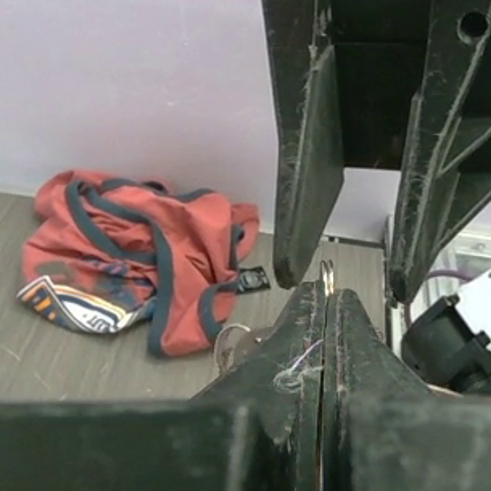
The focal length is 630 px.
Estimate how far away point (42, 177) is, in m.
0.86
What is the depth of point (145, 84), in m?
0.76
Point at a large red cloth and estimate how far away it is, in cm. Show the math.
Position in the image: (124, 251)
Endpoints: (37, 228), (236, 288)
Apparent span = sqrt((236 - 37)^2 + (288 - 228)^2) = 208 px
Actual span ≈ 23.2 cm
Distance = focal length * actual span / apparent span = 630 * 23.2 / 208 = 70.3 cm
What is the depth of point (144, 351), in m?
0.66
